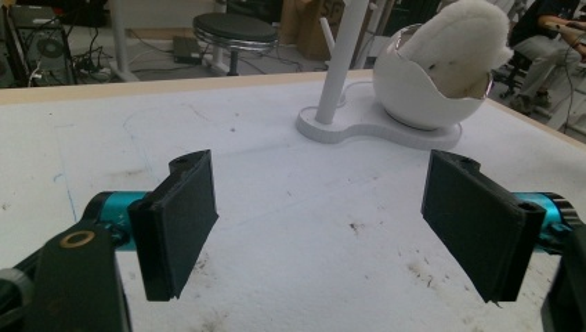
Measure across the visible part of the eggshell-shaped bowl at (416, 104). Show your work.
True span: about 12.3 cm
Edges: (380, 54), (469, 115)
Apparent span = sqrt((469 - 380)^2 + (115 - 54)^2) = 108 px
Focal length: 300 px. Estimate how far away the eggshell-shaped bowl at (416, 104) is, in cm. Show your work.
Distance = focal length * true span / apparent span = 300 * 12.3 / 108 = 34.2 cm
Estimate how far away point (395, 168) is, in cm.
31.5
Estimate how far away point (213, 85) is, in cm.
40.5
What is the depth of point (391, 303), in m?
0.18
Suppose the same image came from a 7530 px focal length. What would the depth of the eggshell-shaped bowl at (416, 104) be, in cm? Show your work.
Distance = focal length * true span / apparent span = 7530 * 12.3 / 108 = 857.6 cm
